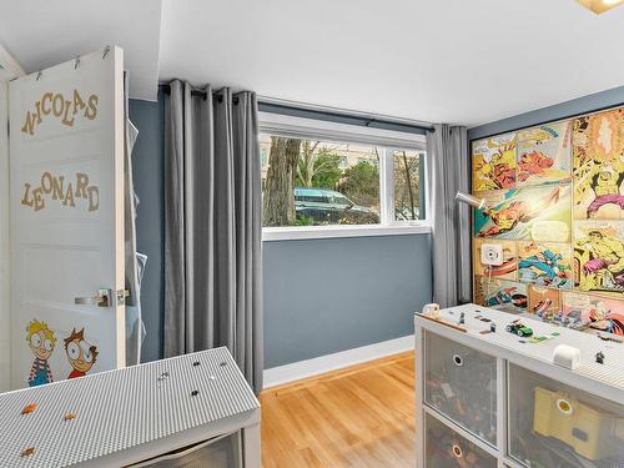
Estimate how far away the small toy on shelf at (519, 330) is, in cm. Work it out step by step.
Edges: (507, 324), (533, 334)
Physical size ≈ 10.0 cm
Size in the image = √((533 − 507)² + (334 − 324)²) = 28 px
Focal length ≈ 320 px
Depth = focal length × physical size ÷ size in the image = 320 × 10.0 ÷ 28 = 114.3 cm
